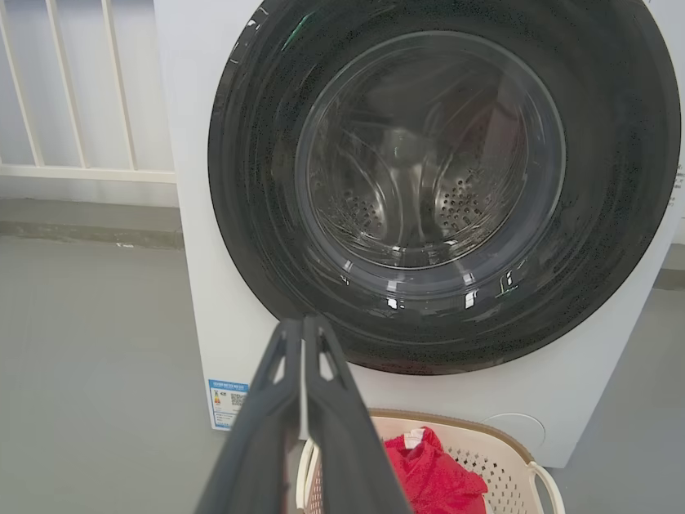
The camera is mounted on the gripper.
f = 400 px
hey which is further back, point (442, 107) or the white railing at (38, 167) the white railing at (38, 167)
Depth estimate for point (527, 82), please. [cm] 38.1cm
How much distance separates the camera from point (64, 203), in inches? 52.3in
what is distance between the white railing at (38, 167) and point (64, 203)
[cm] 15.6cm
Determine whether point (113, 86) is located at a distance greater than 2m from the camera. no
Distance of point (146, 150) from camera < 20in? no
